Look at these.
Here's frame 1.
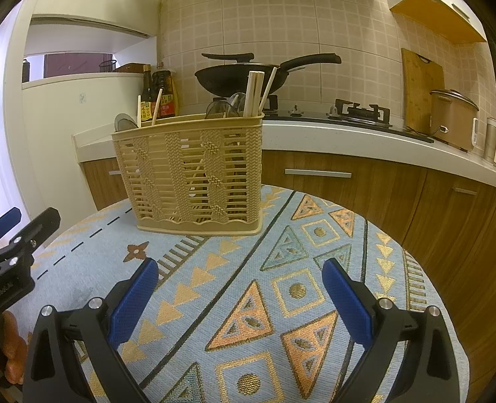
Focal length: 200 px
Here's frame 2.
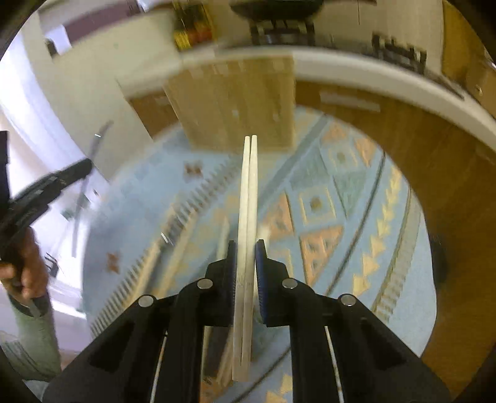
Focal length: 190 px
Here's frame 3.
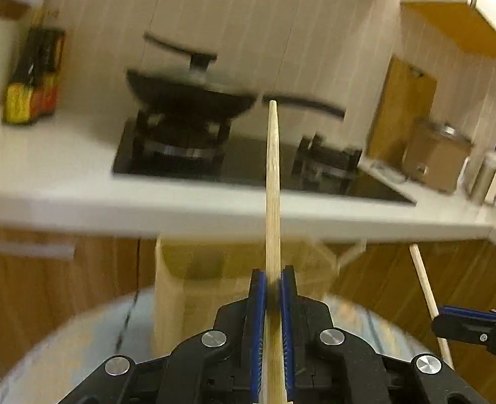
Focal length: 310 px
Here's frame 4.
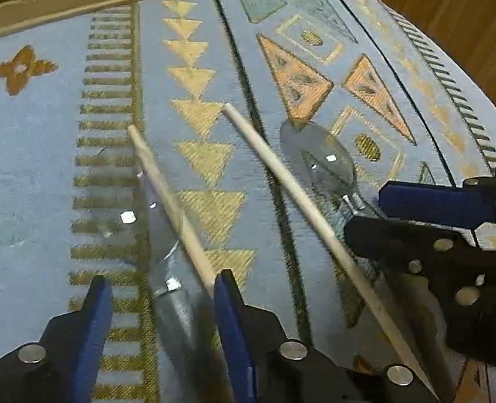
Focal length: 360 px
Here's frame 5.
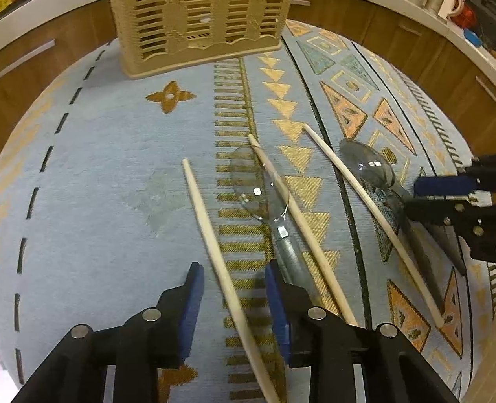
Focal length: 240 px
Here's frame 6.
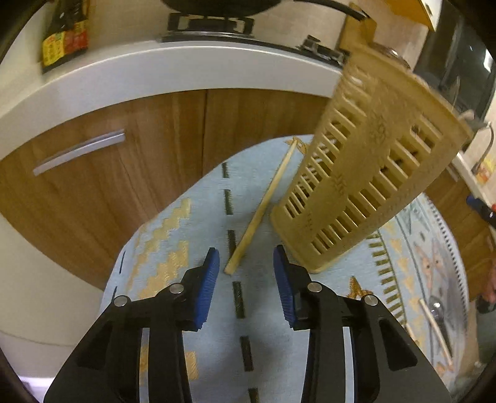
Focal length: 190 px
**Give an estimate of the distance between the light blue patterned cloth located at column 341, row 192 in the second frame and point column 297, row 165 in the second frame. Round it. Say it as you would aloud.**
Eight centimetres

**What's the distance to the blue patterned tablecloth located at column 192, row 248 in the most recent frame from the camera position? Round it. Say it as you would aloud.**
Fourteen centimetres

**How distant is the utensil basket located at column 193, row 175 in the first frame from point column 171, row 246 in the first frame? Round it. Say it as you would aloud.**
Ten centimetres

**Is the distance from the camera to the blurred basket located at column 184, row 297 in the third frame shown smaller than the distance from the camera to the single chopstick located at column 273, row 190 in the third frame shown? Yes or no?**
No

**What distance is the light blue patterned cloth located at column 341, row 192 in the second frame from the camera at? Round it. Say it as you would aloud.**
Twenty-four centimetres

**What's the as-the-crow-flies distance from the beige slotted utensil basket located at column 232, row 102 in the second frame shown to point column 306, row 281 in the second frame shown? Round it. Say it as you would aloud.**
Twenty-four centimetres

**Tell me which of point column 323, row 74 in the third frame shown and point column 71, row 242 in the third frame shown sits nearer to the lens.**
Point column 71, row 242 in the third frame shown

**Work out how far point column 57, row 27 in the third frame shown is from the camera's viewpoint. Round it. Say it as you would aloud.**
Sixty-four centimetres

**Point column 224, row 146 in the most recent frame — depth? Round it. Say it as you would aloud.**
Twenty-nine centimetres

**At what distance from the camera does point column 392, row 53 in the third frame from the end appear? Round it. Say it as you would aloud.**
Twenty-eight centimetres

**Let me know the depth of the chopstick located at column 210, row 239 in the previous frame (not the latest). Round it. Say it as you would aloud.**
Fourteen centimetres

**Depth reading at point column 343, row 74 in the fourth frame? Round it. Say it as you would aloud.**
Twenty-three centimetres

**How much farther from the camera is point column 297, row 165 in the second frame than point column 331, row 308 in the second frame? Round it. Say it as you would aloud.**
Twenty-one centimetres

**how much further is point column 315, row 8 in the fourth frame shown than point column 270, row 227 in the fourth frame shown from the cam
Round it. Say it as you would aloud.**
Twelve centimetres

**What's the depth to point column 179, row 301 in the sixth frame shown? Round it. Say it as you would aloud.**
Seven centimetres

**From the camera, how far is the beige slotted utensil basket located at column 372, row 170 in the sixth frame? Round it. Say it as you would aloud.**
Seven centimetres

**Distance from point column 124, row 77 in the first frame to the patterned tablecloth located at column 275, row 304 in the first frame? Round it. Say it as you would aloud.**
Ninety-four centimetres

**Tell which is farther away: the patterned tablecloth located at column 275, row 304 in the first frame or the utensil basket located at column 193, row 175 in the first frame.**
The utensil basket

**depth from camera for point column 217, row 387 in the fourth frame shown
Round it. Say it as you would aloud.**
Twelve centimetres

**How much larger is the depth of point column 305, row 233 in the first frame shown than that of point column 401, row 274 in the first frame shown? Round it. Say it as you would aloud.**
Eight centimetres

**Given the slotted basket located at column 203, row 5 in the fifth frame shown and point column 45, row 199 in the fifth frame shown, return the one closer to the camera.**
Point column 45, row 199 in the fifth frame shown

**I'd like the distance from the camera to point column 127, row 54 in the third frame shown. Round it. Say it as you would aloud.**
Eighty-two centimetres

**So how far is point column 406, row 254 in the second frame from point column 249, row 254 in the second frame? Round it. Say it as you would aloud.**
Twenty-one centimetres

